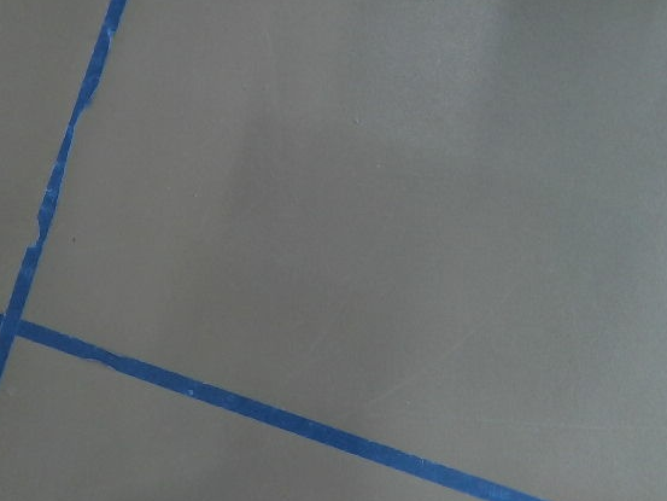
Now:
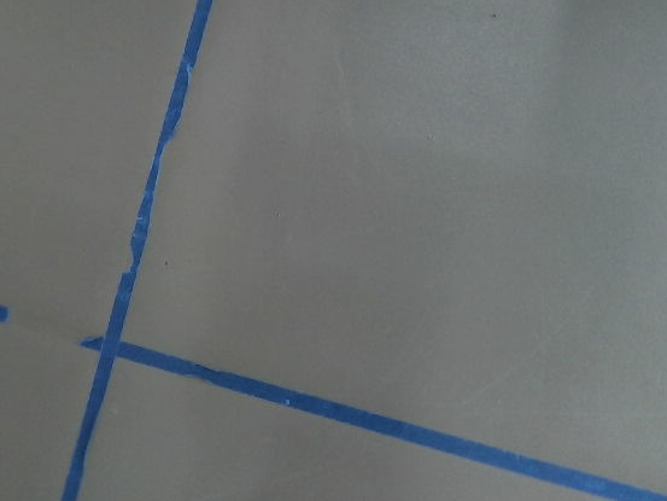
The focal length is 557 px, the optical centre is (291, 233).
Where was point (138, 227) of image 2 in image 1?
[46, 199]
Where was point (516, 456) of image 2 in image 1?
[421, 461]
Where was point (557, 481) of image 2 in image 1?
[461, 488]
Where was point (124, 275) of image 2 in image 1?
[29, 250]
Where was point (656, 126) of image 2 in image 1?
[592, 124]
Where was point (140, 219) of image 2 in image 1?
[49, 191]
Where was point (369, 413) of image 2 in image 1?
[274, 408]
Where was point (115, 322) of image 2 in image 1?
[16, 299]
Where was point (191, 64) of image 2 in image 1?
[112, 28]
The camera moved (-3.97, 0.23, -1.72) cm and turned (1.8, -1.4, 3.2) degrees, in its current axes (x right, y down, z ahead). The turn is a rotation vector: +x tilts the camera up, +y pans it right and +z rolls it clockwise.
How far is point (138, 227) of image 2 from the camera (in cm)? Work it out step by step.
Match in image 1: (46, 199)
Lens distortion: small
Corrected for the turn = (46, 199) rotated by (-1.8, 1.4, -3.2) degrees = (61, 230)
Shift in x = 61 - 138 = -77 px
Pixels from centre = 61 - 291 = -230 px
Depth = (focal length * move right - pixels from centre * move ahead) / shift = (557 * (-3.97) - (-230) * (-1.72)) / (-77) = (-2211.29 - 395.6) / (-77) = -2606.89 / (-77) = 33.9 cm
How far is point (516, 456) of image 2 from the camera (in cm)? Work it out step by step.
Match in image 1: (421, 461)
Lens distortion: small
Corrected for the turn = (421, 461) rotated by (-1.8, 1.4, -3.2) degrees = (451, 475)
Shift in x = 451 - 516 = -65 px
Pixels from centre = 451 - 291 = 160 px
Depth = (focal length * move right - pixels from centre * move ahead) / shift = (557 * (-3.97) - 160 * (-1.72)) / (-65) = (-2211.29 - (-275.2)) / (-65) = -1936.09 / (-65) = 29.8 cm
